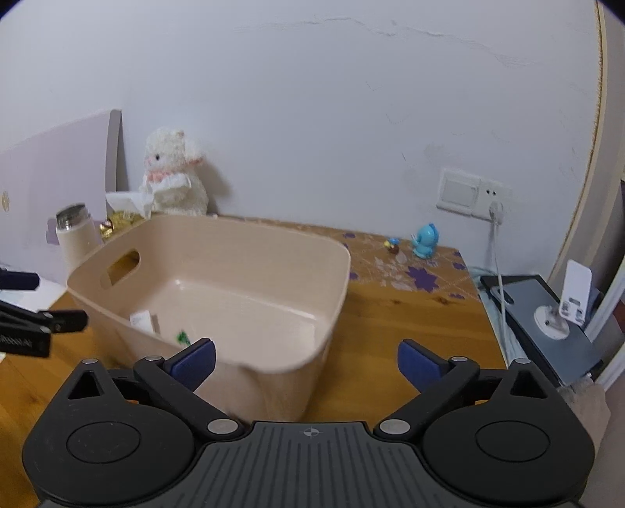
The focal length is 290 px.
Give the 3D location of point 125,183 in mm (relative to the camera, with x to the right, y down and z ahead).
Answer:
(-521, -257, 683)

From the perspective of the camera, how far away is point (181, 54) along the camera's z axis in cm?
47.8

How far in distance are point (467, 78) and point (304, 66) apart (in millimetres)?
330

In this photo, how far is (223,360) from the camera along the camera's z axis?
19.0cm

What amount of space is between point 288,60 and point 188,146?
10.70 inches

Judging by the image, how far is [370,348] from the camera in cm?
36.8

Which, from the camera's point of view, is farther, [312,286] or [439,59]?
[439,59]

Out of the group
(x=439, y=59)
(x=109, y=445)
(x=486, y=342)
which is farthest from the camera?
(x=439, y=59)

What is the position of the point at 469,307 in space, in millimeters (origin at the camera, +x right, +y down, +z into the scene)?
(275, 57, 448)

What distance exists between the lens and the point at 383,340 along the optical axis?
1.245 ft

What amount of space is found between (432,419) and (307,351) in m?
0.300

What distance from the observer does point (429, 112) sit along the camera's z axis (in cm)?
48.4

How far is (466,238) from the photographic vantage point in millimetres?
612

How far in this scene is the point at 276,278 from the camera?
399 millimetres

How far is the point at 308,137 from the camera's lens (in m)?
0.561

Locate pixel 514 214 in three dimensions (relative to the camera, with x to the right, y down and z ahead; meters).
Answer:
(0.479, -0.139, 0.553)

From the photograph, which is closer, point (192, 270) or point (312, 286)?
point (312, 286)

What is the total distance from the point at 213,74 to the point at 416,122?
0.443 m

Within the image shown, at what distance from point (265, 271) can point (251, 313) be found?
63mm

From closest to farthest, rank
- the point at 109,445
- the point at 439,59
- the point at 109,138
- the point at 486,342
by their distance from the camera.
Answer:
the point at 109,445 → the point at 486,342 → the point at 439,59 → the point at 109,138

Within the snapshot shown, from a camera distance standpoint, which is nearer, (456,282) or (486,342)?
(486,342)

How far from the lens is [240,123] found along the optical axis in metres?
0.563

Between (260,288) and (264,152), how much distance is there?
33.6cm
